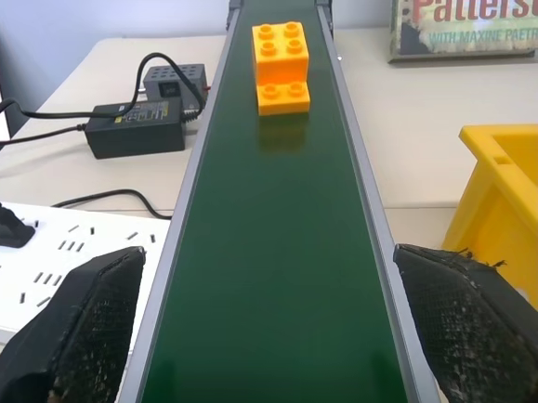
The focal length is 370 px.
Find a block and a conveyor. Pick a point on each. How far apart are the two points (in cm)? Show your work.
Block: at (281, 56), depth ~ 22.4 cm
Conveyor: at (277, 278), depth ~ 13.9 cm
Difference in the image plane ~ 12.4 cm
Depth difference = 22.4 - 13.9 = 8.5 cm
Straight-line distance = sqrt(difference in the image plane**2 + depth difference**2) = sqrt(12.4**2 + 8.5**2) = 15.0 cm
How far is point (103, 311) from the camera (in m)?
0.073
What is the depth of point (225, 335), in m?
0.122
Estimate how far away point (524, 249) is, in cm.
15.6
